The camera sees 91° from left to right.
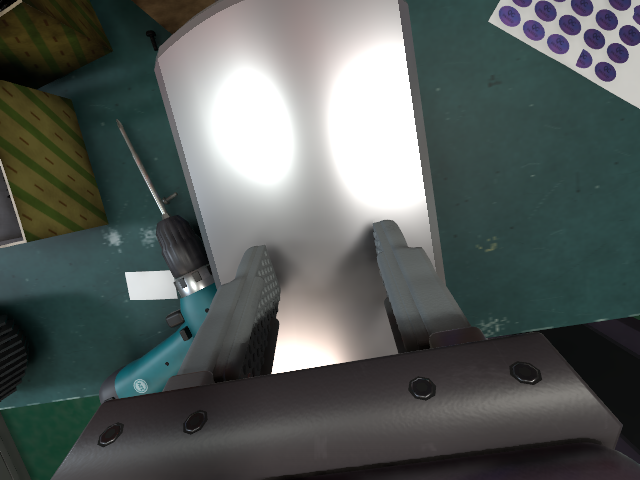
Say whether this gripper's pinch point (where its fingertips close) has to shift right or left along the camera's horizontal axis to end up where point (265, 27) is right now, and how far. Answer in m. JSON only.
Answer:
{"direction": "left", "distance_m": 0.026}

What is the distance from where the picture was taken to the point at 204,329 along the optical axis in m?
0.101

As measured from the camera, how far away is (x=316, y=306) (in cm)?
16.1

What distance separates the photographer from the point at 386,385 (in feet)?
0.191

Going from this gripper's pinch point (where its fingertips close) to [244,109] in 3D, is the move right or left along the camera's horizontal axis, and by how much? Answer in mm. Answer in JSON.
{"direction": "left", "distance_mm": 37}

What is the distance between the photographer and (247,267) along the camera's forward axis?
13.2 centimetres

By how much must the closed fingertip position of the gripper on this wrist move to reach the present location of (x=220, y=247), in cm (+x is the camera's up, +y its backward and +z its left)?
(0.5, -0.7, 5.3)

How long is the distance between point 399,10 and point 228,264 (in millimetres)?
140

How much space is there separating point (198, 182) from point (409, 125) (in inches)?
4.09

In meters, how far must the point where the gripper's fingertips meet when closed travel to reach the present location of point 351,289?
0.022

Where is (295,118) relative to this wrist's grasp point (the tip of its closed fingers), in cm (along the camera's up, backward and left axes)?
(6.4, 1.1, 1.3)

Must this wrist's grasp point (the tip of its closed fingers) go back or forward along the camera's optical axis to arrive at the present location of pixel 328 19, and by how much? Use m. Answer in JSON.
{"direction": "back", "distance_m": 0.019}

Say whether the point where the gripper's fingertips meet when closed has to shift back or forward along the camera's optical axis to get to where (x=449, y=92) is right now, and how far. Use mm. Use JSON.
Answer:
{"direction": "forward", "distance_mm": 122}

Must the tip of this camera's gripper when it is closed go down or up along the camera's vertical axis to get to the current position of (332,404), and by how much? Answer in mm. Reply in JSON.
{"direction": "down", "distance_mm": 21}

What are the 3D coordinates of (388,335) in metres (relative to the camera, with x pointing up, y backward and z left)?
(-0.050, -0.163, -0.036)

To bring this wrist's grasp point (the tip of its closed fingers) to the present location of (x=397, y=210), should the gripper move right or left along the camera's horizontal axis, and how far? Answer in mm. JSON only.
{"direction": "right", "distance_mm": 35}

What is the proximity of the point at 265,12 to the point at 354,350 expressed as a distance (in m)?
0.163

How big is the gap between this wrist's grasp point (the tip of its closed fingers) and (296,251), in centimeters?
1.4

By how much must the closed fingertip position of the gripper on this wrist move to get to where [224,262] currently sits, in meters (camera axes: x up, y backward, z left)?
(-0.003, -0.009, 0.051)

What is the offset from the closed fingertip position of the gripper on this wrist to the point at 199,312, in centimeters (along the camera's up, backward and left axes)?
(-5.6, -12.8, 11.0)
